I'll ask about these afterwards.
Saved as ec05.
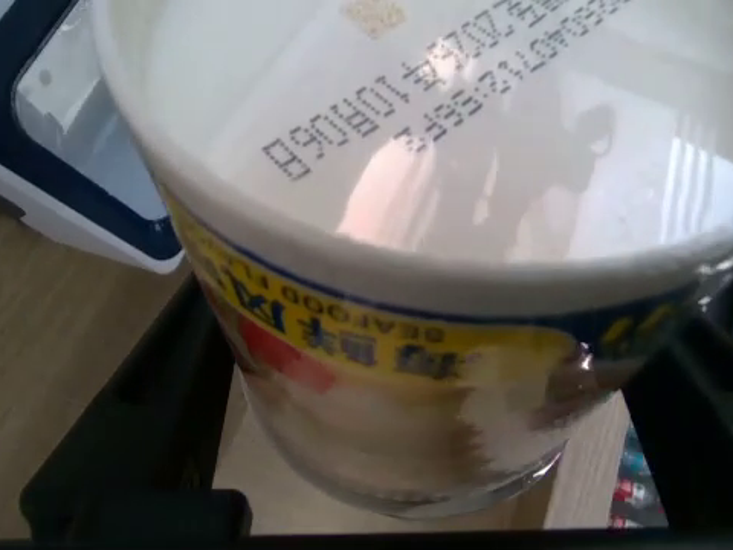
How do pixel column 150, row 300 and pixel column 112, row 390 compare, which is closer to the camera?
Pixel column 112, row 390
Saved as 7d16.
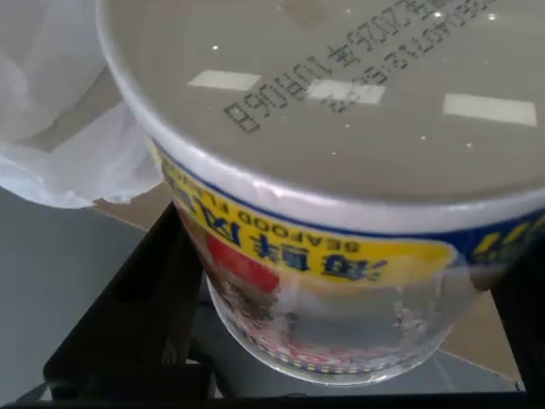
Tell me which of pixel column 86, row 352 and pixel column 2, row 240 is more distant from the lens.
Pixel column 2, row 240
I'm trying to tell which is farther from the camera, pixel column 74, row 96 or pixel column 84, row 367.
Pixel column 74, row 96
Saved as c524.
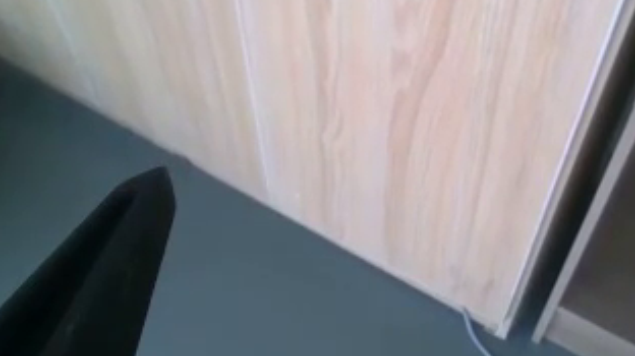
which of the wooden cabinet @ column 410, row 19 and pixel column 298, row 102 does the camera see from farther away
Pixel column 298, row 102
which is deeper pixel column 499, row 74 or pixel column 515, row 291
Pixel column 515, row 291
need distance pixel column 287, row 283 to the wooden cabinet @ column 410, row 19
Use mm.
About 561 mm
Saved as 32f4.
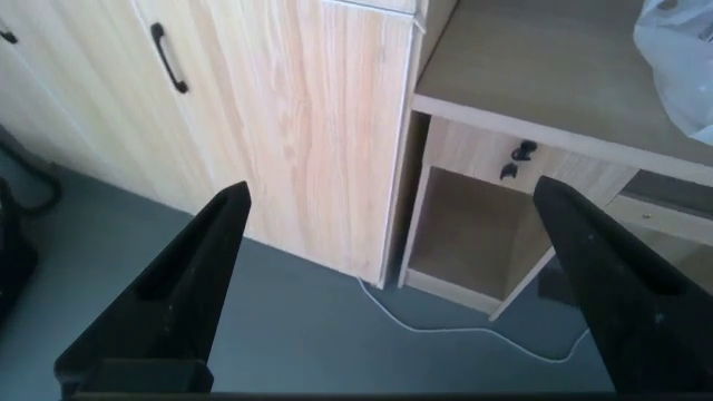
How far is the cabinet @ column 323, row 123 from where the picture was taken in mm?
About 575 mm
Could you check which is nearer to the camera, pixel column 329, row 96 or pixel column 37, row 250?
Pixel column 329, row 96
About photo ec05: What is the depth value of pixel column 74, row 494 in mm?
About 68 mm
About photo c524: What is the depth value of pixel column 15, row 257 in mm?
About 1102 mm
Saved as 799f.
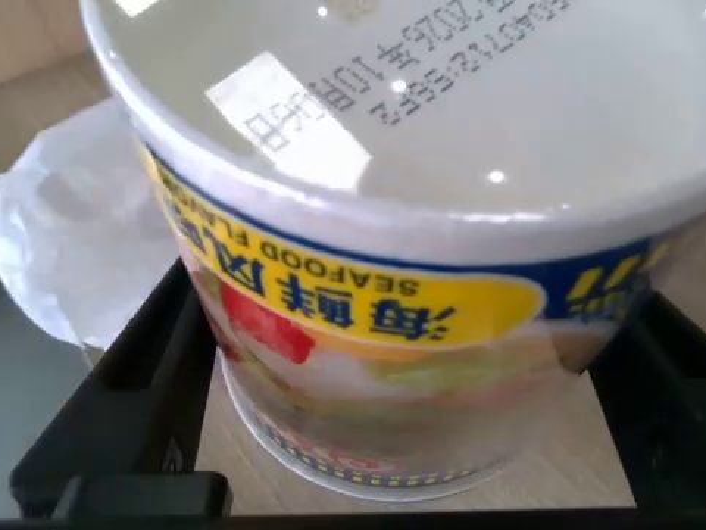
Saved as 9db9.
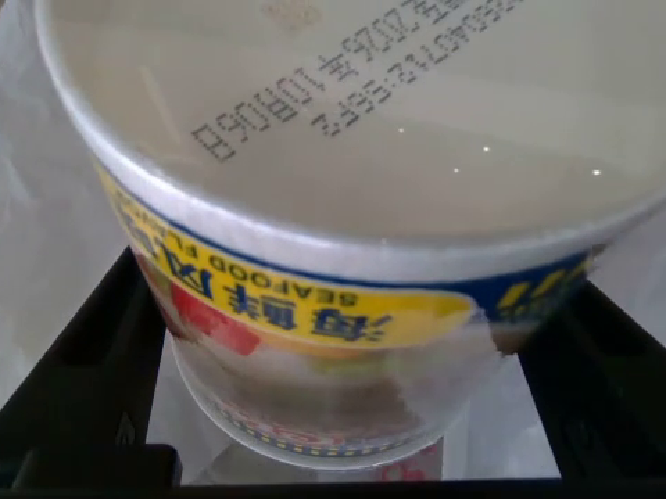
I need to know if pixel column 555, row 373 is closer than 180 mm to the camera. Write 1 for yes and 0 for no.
1
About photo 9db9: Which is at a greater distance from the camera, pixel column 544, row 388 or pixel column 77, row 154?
Pixel column 77, row 154
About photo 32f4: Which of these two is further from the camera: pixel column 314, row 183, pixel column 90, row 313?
Pixel column 90, row 313
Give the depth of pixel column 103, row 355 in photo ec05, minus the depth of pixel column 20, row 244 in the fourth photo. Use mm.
-650 mm
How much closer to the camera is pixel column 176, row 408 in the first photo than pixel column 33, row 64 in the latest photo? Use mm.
95 mm
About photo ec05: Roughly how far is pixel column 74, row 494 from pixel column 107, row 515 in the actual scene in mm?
About 8 mm
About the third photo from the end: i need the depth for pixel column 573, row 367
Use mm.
About 927 mm
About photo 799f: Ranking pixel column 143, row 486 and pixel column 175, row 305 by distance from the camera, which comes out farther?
Pixel column 175, row 305
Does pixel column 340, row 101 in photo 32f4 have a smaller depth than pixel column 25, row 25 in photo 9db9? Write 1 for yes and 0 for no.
0
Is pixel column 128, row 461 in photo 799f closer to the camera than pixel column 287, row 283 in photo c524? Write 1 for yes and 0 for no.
1
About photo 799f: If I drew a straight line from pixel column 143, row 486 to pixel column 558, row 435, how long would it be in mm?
About 297 mm
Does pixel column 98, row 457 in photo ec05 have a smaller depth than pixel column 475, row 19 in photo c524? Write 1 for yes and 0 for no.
1
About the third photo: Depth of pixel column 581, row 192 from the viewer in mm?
About 790 mm
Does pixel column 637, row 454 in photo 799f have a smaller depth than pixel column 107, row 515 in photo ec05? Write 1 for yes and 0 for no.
0
